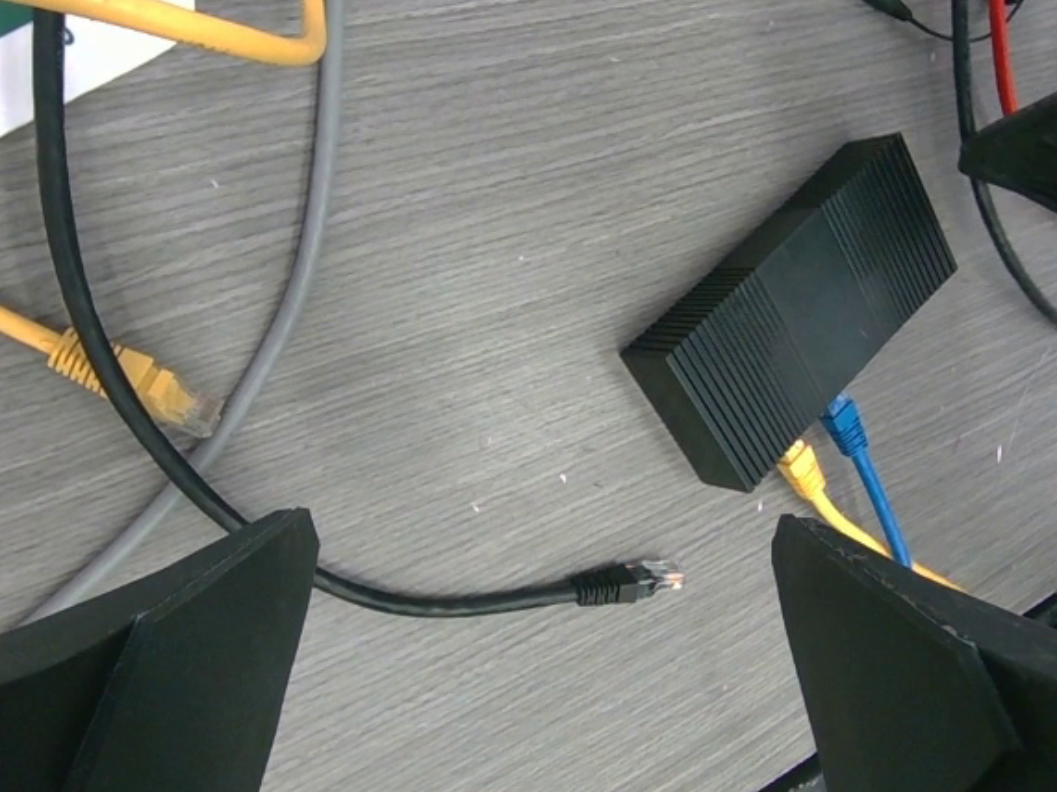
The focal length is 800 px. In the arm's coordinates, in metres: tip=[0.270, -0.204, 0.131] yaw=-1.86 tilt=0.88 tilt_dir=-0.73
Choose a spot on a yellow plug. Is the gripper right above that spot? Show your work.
Yellow plug: pixel (182, 408)
Where the gripper would land: (370, 451)
Error right in the picture ≈ -0.055 m
Error up in the picture ≈ 0.016 m
Picture right, in the arm's axes = (cos(yaw), sin(yaw)) = (cos(-1.86), sin(-1.86)) = (-0.285, -0.958)
Picture up, in the arm's axes = (-sin(yaw), cos(yaw)) = (0.958, -0.285)
Move = error right × picture right + error up × picture up = -0.055 × (-0.285, -0.958) + 0.016 × (0.958, -0.285) = (0.031, 0.048) m
New position = tip + move = (0.270, -0.204) + (0.031, 0.048) = (0.301, -0.156) m
Distance to move = √(0.031² + 0.048²) = 0.057 m
Lined up (within 0.02 m)? 0.057 ≥ 0.02, so no
